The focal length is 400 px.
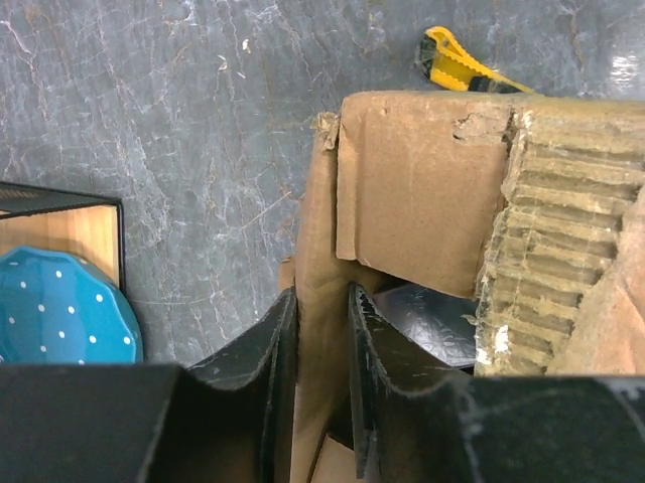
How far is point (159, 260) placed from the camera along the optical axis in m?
0.38

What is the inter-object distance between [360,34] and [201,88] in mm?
139

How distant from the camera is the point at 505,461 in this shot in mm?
30

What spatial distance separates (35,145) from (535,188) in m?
0.45

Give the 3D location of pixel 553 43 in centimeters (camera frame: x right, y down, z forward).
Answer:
(15.3, -13.5, 26.5)

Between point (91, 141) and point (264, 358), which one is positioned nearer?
point (264, 358)

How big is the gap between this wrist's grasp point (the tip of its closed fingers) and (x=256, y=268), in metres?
0.21

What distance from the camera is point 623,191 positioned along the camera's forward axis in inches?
3.50

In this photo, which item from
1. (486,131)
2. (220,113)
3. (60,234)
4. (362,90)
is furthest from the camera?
(60,234)

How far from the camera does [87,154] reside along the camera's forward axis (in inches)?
14.70

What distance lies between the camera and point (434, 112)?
10.8 cm

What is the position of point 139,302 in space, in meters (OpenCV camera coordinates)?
(-0.190, 0.060, 0.395)

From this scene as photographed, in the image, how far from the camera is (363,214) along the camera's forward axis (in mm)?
127

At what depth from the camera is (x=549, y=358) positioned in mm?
101

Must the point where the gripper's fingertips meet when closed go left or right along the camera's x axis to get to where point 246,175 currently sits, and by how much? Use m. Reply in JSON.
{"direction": "left", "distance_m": 0.069}

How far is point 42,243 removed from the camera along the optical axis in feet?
1.28

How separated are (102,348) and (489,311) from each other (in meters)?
0.40

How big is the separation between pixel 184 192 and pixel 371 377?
315mm

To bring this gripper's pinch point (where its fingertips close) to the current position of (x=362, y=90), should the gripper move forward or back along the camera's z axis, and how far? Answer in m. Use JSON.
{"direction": "forward", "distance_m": 0.152}

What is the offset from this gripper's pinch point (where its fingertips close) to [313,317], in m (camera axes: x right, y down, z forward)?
(-0.003, 0.007, -0.016)

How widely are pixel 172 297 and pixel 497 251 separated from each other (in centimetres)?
34.3

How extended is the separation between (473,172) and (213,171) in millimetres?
281

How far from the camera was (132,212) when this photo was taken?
0.38 m

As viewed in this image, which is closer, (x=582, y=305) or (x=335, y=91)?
(x=582, y=305)

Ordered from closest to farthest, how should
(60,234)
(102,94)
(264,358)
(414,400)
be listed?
(414,400), (264,358), (102,94), (60,234)

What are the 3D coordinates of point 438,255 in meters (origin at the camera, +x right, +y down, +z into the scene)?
(0.033, 0.004, 0.117)

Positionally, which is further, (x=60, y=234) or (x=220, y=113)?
(x=60, y=234)
